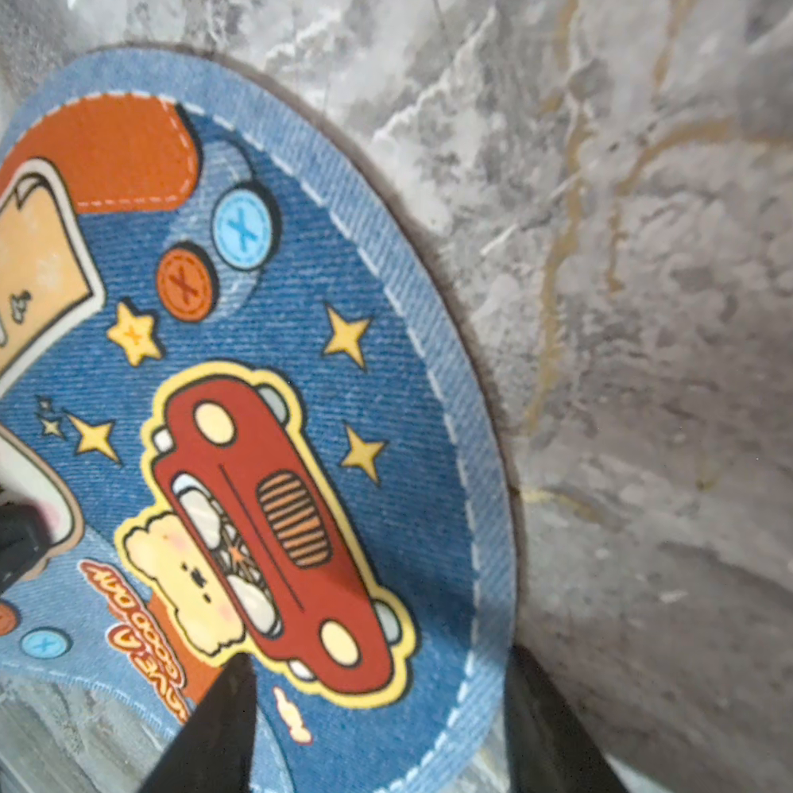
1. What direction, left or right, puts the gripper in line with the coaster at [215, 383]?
Should be left.
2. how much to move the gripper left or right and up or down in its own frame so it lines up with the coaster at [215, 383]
It's 0.036 metres left and 0.039 metres up.
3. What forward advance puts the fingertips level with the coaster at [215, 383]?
0.033 metres or so.
